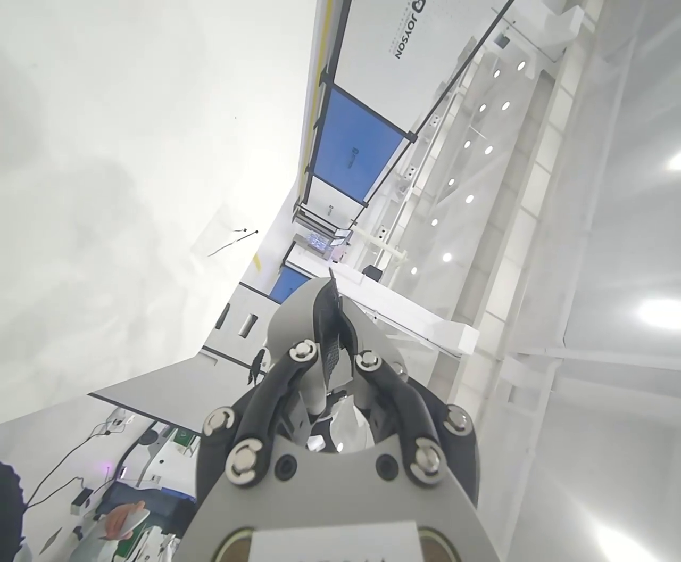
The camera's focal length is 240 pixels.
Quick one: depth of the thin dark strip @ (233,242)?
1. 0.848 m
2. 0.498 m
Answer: 2
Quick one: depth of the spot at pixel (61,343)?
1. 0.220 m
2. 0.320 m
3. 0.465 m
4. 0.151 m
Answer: 1
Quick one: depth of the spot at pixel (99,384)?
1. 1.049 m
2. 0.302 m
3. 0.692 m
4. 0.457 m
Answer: 2
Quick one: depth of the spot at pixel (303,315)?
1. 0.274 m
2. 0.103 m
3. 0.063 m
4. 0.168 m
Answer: 2
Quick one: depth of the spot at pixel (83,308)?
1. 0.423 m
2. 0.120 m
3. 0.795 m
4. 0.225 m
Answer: 4
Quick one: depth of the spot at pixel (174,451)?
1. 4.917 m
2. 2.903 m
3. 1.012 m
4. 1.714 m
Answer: 2
